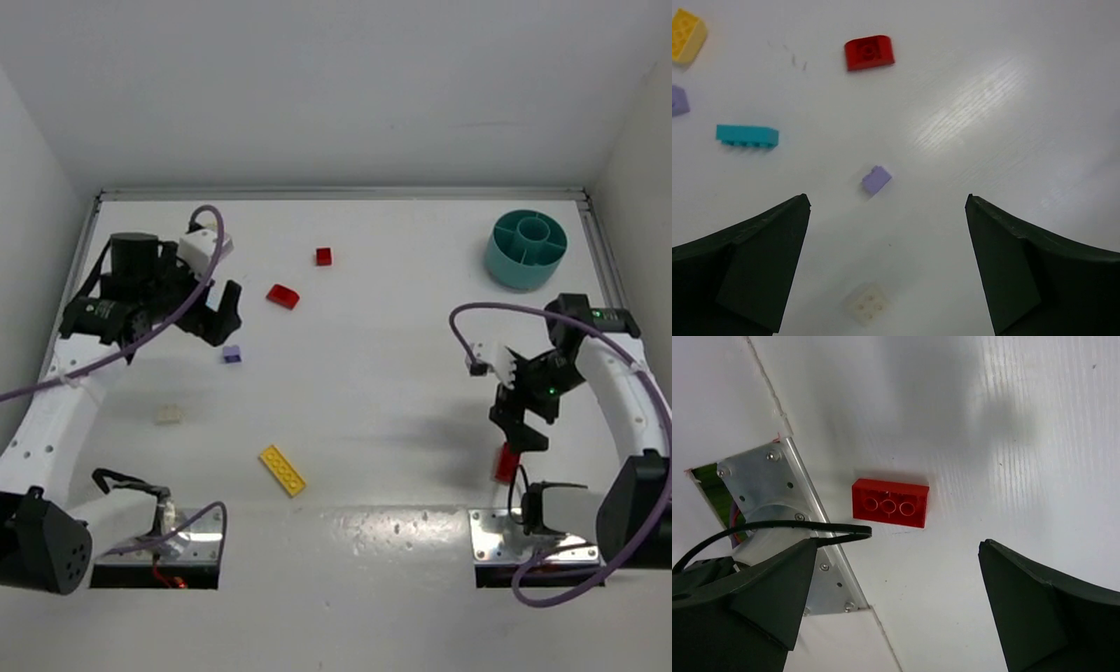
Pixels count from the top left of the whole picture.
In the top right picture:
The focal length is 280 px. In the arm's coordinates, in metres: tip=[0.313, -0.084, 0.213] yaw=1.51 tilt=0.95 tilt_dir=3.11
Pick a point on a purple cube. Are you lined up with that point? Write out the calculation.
Purple cube: at (875, 179)
Going straight down, the gripper lands at: (900, 196)
Gap right in the image ≈ -0.028 m
Gap up in the image ≈ 0.020 m
Image right, in the arm's axes = (cos(yaw), sin(yaw)) = (cos(1.51), sin(1.51)) = (0.061, 0.998)
Image up, in the arm's axes = (-sin(yaw), cos(yaw)) = (-0.998, 0.061)
Move = gap right × image right + gap up × image up = -0.028 × (0.061, 0.998) + 0.020 × (-0.998, 0.061) = (-0.022, -0.027) m
Goal = tip + move = (0.313, -0.084) + (-0.022, -0.027) = (0.291, -0.111) m
Distance to move = √((-0.022)² + (-0.027)²) = 0.035 m
Lined up (within 0.02 m)? 0.035 ≥ 0.02, so no
